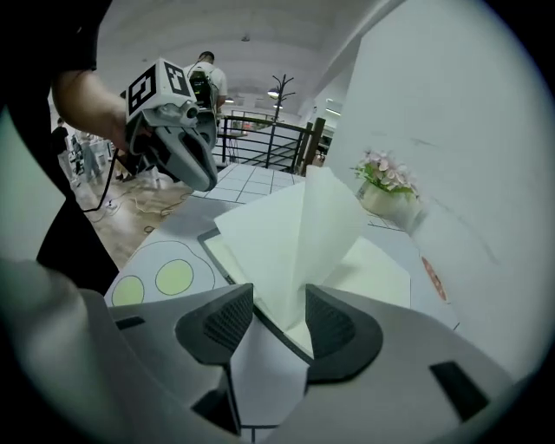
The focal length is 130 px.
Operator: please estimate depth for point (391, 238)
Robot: From where the picture was taken, point (391, 238) is about 28 centimeters away.
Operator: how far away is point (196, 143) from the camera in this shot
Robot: The distance between the lens and point (196, 143) is 17 centimeters.
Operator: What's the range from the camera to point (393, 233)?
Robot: The photo places point (393, 233) at a depth of 30 centimeters.
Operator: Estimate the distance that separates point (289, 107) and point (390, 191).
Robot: A string stretched from point (289, 107) to point (390, 191) would measure 478 centimeters.
